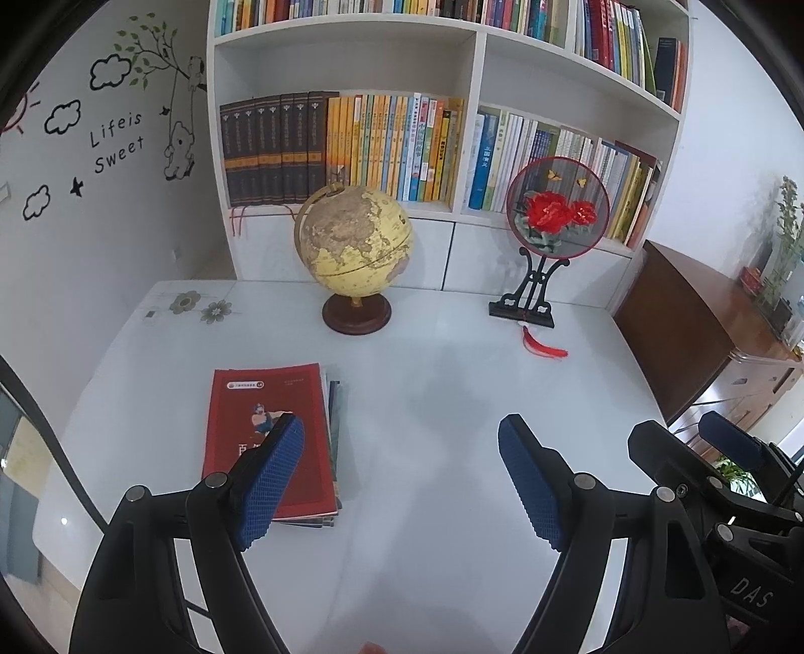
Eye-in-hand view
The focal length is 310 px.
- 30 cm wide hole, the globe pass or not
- yep
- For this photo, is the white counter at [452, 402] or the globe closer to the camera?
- the globe
